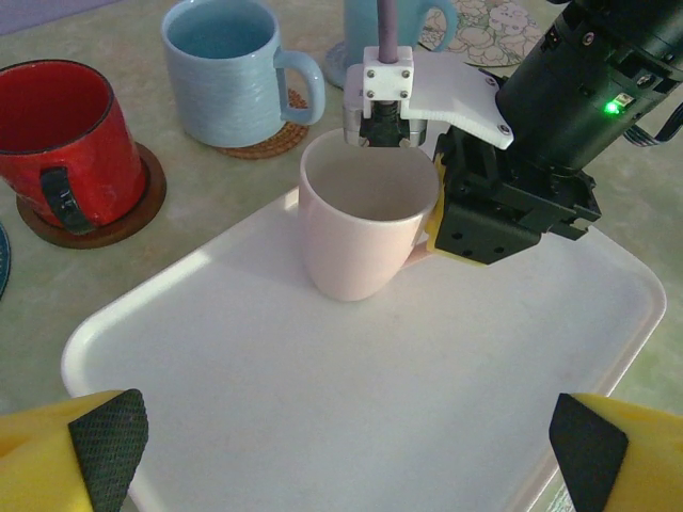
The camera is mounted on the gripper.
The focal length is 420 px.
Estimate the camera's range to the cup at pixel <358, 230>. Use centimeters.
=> 22.1
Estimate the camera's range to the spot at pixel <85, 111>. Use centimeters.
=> 30.9
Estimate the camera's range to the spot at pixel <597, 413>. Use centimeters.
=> 7.7
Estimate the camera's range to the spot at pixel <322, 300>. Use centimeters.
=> 31.0
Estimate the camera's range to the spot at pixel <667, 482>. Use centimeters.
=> 6.1
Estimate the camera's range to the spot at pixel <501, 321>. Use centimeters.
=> 31.5
